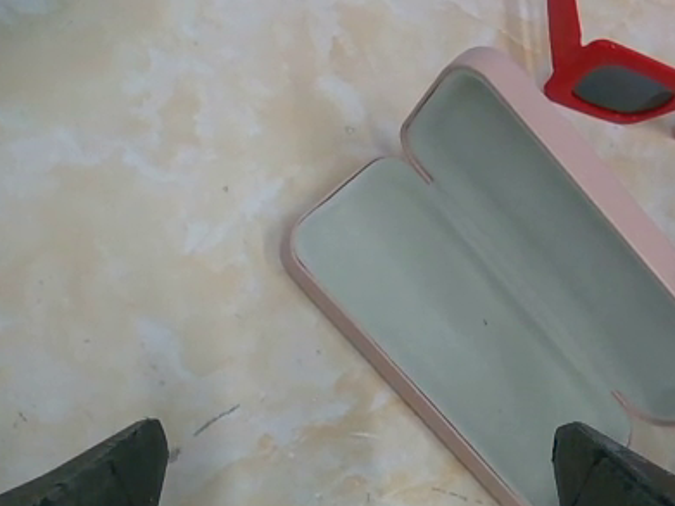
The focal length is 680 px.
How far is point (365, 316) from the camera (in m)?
0.269
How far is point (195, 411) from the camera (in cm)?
23.7
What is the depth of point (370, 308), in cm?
27.1
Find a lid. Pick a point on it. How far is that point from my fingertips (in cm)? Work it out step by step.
Where the fingertips would meet: at (360, 440), depth ≈ 14.9 cm
Lid: at (487, 265), depth ≈ 29.7 cm
Forward = object depth - fingertip depth = 29.7 - 14.9 = 14.8 cm
Right of the fingertips ≈ 5.7 cm
Down from the fingertips ≈ -5.8 cm
Distance = √(forward² + right² + down²) = √(14.8² + 5.7² + (-5.8)²) = 16.9 cm
